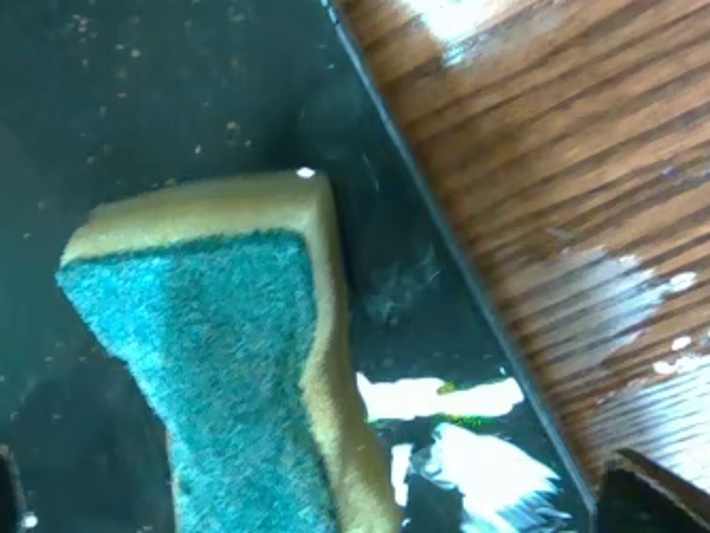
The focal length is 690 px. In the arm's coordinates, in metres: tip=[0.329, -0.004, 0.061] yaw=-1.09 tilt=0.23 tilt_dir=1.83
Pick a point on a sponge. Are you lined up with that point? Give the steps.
Sponge: pixel (198, 277)
Spot straight below the gripper: (370, 281)
Error right in the picture ~ -0.031 m
Error up in the picture ~ 0.010 m
Picture right, in the arm's axes = (cos(yaw), sin(yaw)) = (cos(-1.09), sin(-1.09)) = (0.462, -0.887)
Picture up, in the arm's axes = (-sin(yaw), cos(yaw)) = (0.887, 0.462)
Move = error right * picture right + error up * picture up = -0.031 * (0.462, -0.887) + 0.010 * (0.887, 0.462) = (-0.005, 0.032) m
Goal = tip + move = (0.329, -0.004) + (-0.005, 0.032) = (0.324, 0.028) m
Length of the move = sqrt((-0.005)**2 + 0.032**2) = 0.032 m
Lined up (within 0.02 m)? 0.032 >= 0.02, so no
